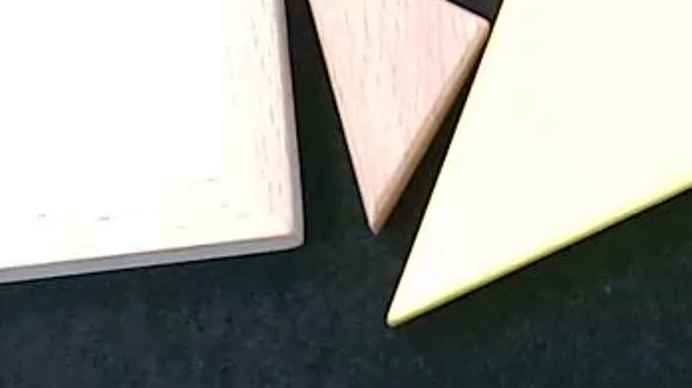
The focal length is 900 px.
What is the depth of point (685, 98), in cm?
13.0
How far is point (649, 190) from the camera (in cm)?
12.8
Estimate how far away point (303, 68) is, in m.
0.139
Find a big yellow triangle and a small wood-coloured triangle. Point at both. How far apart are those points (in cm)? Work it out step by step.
Big yellow triangle: pixel (649, 102), depth ≈ 13.0 cm
Small wood-coloured triangle: pixel (380, 60), depth ≈ 13.7 cm
Offset across the image ≈ 3.9 cm
Depth offset = 13.7 - 13.0 = 0.7 cm
Straight-line distance = √(offset across the image² + depth offset²) = √(3.9² + 0.7²) = 4.0 cm
